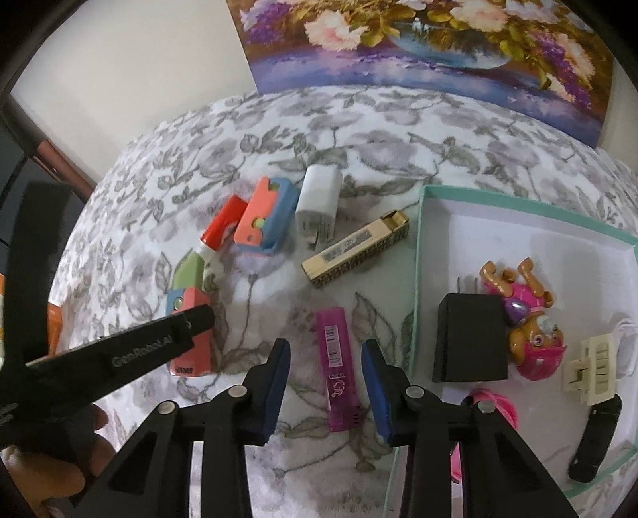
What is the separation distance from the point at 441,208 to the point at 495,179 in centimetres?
8.3

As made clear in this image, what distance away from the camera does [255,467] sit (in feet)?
0.453

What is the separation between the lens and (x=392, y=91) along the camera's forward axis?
25.6cm

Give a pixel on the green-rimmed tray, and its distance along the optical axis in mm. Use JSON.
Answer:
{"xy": [419, 279], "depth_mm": 136}

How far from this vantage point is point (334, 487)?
12.4cm

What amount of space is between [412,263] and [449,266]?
1.12 inches

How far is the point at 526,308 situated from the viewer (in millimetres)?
110

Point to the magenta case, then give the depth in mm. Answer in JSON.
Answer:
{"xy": [337, 359], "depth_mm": 147}

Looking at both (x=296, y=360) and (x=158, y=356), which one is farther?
(x=296, y=360)

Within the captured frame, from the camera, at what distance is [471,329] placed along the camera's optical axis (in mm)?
116

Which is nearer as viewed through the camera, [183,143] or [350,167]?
[350,167]

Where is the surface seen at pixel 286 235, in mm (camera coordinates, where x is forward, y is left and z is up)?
(200, 31, 38)

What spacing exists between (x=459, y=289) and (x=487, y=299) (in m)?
0.031

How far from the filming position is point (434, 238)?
168 mm

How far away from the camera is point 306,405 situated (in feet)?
0.493

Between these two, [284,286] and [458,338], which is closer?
[458,338]

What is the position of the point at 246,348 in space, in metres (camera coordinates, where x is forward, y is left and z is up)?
(0.173, 0.058, -0.051)

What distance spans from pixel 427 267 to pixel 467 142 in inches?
6.50

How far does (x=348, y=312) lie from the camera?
0.167m
